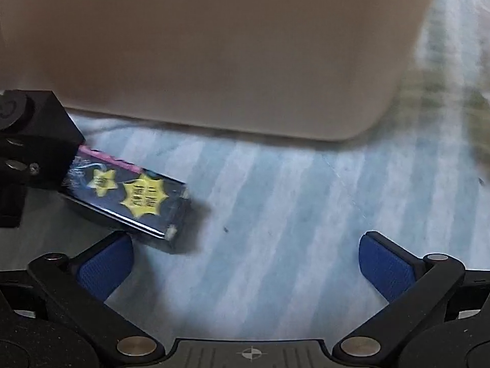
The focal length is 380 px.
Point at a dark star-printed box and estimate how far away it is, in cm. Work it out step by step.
Position in the image: (150, 203)
Edges: (116, 221), (137, 166)
Span in pixels = √((137 − 116)² + (221 − 166)²) = 59 px
Physical span ≈ 2.4 cm
Distance from the camera = focal length × physical span ÷ span in pixels = 380 × 2.4 ÷ 59 = 15.5 cm
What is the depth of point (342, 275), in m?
0.149
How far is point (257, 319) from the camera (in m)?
0.141
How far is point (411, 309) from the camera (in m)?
0.068
